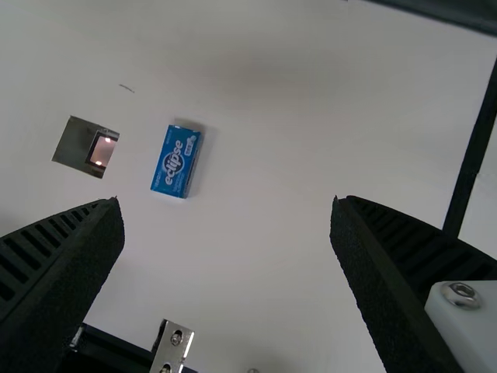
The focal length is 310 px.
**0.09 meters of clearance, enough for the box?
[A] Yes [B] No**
[A]

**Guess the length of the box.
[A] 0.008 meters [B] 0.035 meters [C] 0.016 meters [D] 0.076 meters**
[D]

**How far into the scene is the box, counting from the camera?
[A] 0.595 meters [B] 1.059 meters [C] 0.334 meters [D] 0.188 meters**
[C]

